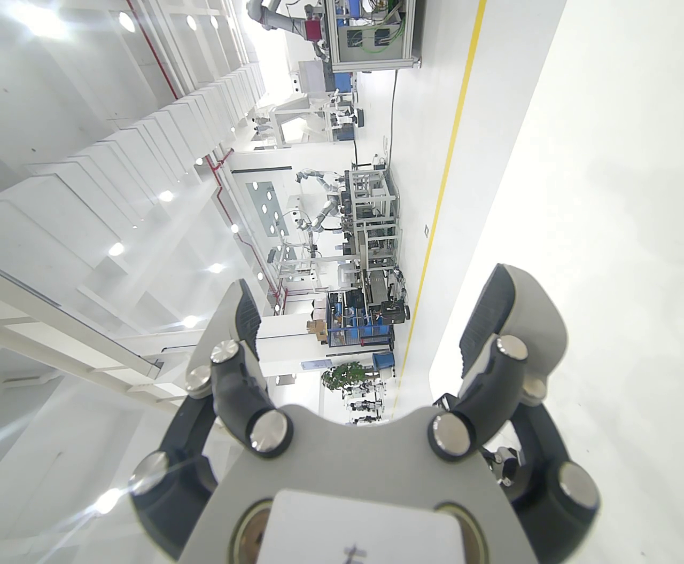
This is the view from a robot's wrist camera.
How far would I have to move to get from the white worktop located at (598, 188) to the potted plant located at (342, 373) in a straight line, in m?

About 6.329 meters

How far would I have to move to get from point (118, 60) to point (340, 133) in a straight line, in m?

About 4.151 meters

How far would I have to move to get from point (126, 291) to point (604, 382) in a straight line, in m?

About 5.371 meters

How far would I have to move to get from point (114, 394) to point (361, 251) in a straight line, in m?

About 5.075 meters

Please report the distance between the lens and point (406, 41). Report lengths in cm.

About 234.3 centimeters

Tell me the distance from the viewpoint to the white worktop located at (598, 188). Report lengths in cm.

About 21.2 centimeters

